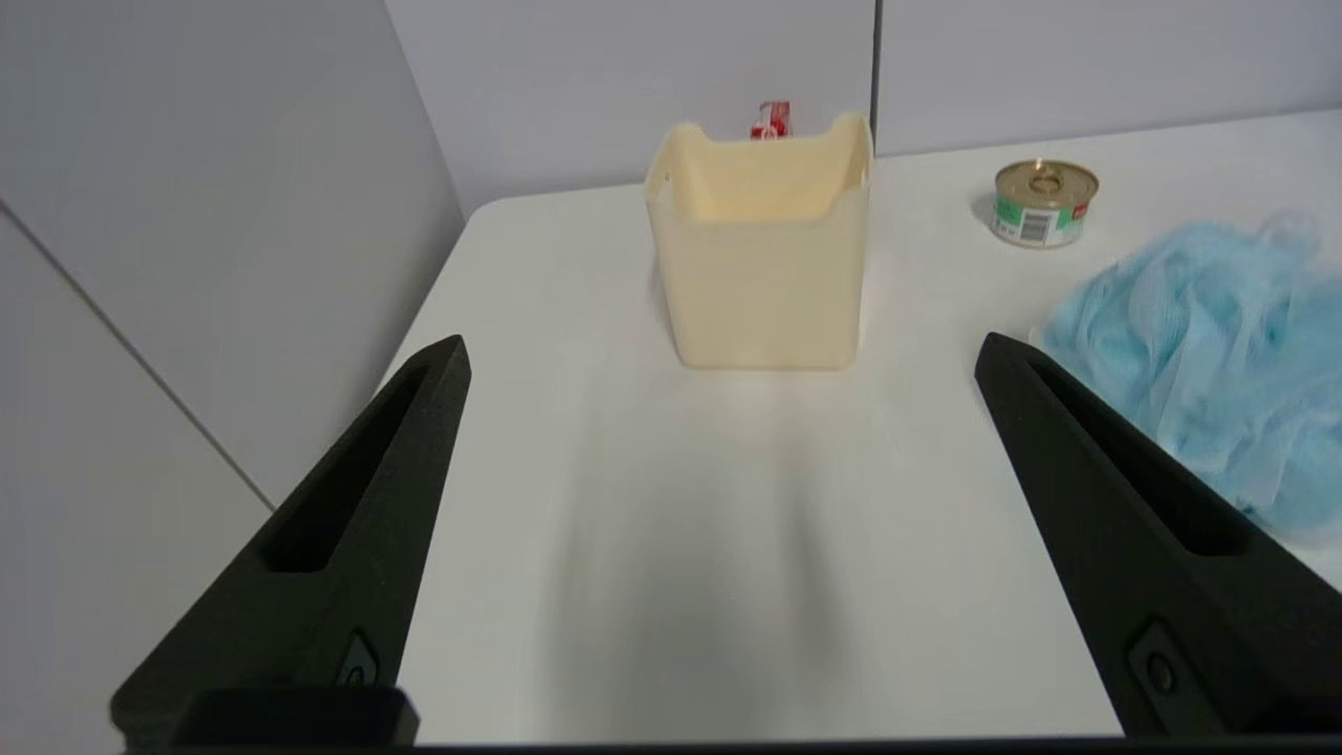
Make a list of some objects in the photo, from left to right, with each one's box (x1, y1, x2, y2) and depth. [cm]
1. cream plastic bin: [645, 113, 872, 369]; 34.7 cm
2. tin can: [992, 159, 1099, 247]; 45.4 cm
3. light blue plastic bag: [1041, 215, 1342, 540]; 25.1 cm

